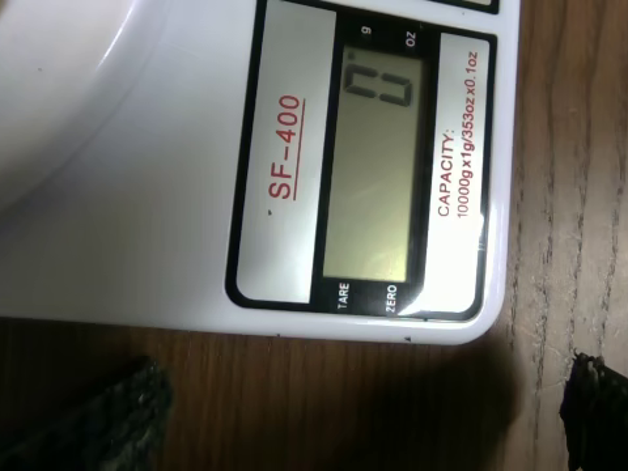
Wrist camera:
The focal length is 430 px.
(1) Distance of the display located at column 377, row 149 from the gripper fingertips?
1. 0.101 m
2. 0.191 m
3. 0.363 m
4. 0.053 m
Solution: 4.
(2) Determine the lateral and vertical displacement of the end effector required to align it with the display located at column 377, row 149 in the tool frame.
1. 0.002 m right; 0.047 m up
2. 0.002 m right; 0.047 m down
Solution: 1.
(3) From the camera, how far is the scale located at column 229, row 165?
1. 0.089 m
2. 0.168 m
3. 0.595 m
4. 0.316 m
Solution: 1.
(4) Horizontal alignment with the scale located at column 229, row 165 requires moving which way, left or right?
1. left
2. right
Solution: 1.
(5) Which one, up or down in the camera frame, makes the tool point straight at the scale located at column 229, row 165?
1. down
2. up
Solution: 2.
